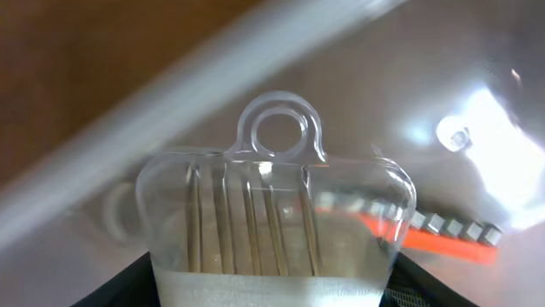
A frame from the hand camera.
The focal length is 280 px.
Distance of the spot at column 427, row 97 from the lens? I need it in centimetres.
roughly 14.7 cm

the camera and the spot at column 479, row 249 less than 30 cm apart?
yes

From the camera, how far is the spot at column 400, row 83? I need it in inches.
roughly 5.7 in

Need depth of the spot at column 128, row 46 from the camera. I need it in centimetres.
roughly 13.7 cm

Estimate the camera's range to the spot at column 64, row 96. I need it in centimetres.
roughly 14.5 cm

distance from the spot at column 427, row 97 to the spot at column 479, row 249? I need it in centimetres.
roughly 11.0 cm

